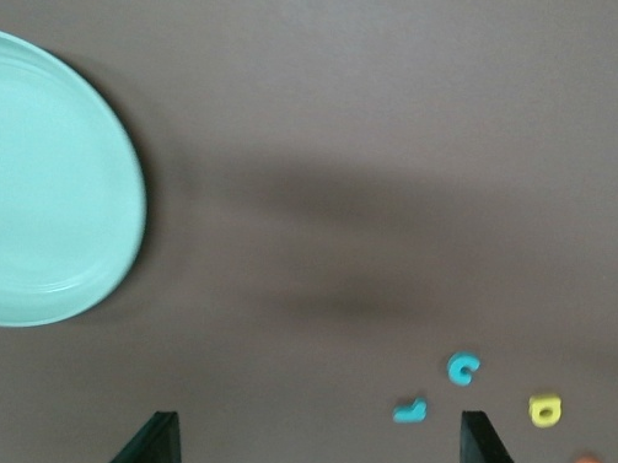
remaining gripper advance to the green plate at (50,193): 17.3 centimetres
sideways alignment to the green plate at (50,193): 20.0 centimetres to the left
Aim at the green plate at (50,193) image vertical direction: Up
